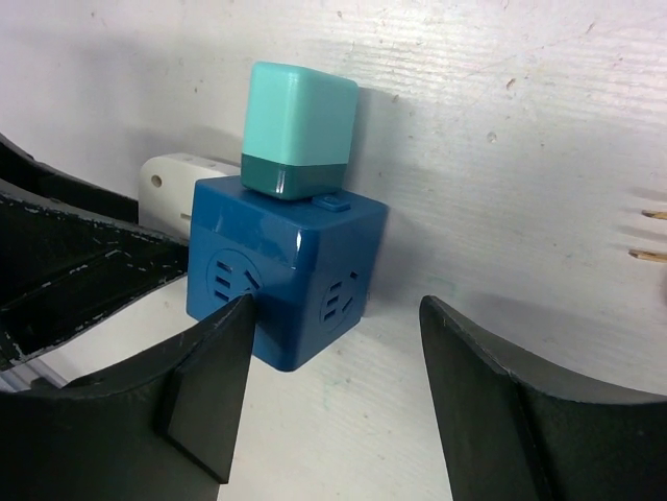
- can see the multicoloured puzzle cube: no
- the blue socket cube z-depth (centimeters): 14
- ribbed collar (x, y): no ribbed collar visible
- teal plug position in the image: (297,125)
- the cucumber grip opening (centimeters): not found
